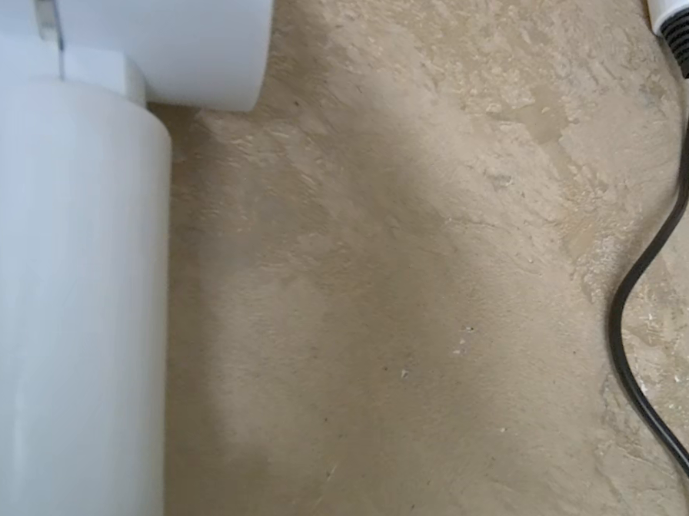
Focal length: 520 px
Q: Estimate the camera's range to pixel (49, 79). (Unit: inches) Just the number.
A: 4.5
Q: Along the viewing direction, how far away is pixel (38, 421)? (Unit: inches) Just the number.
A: 3.8
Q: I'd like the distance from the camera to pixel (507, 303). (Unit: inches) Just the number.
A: 7.2
